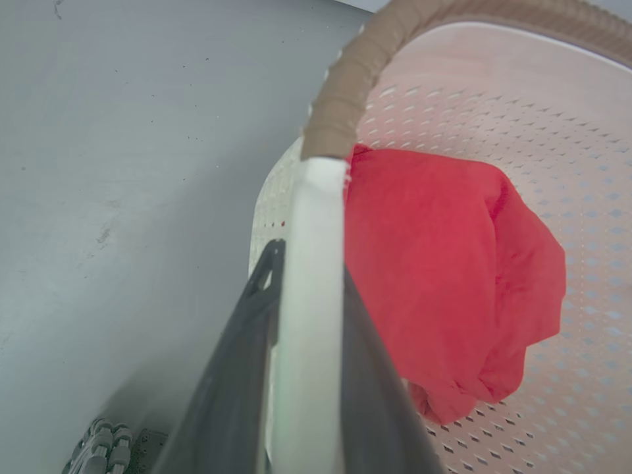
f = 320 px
Input: Give me the depth of point (569, 140). I need it in inches.
Output: 8.9
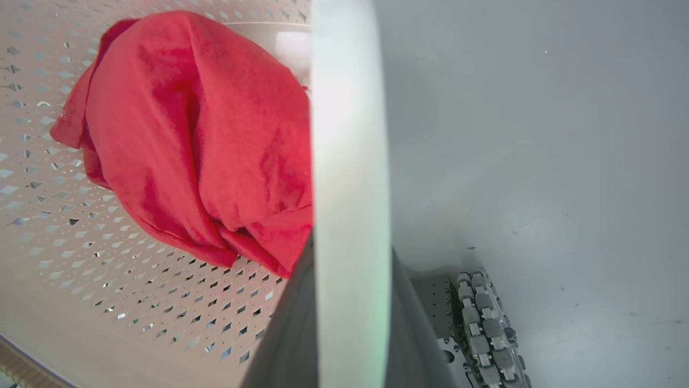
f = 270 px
Input: Give me the depth of point (135, 118). I need it in inches.
Output: 7.1
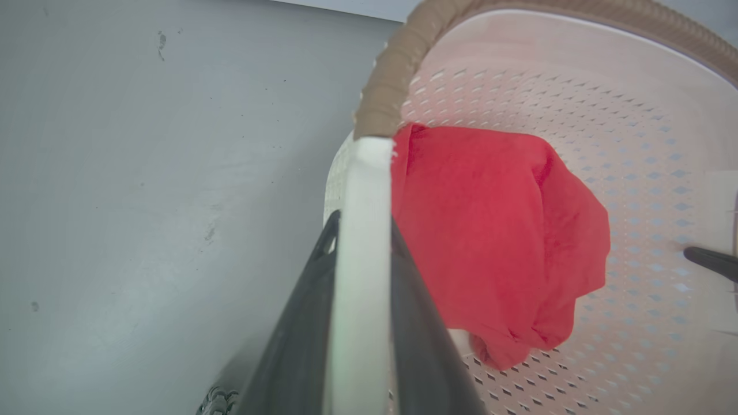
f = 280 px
Input: Give me the depth of point (490, 315). I need it in inches.
Output: 7.8
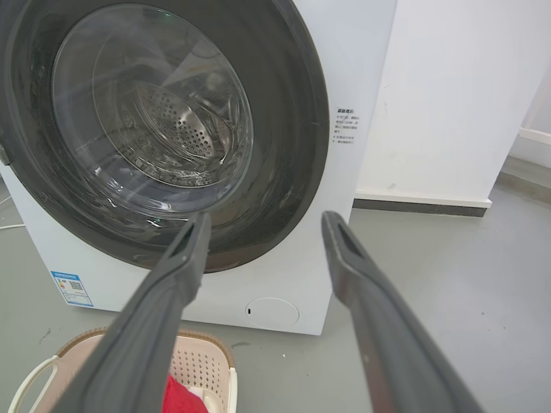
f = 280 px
Input: Give me the depth of point (370, 97). I need it in inches.
Output: 14.5
